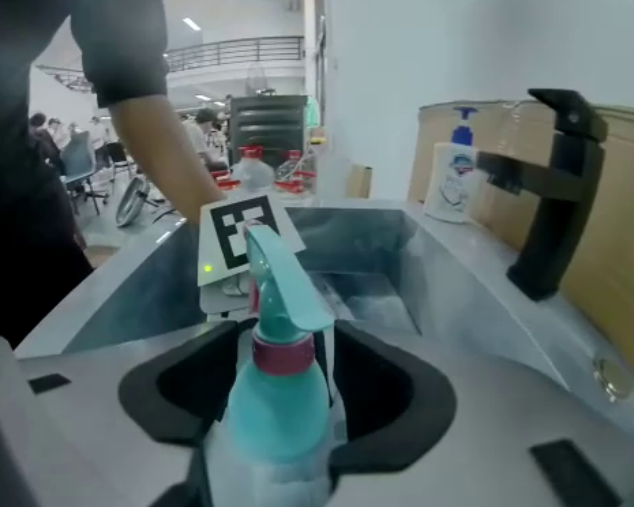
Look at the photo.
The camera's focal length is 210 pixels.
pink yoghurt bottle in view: No.
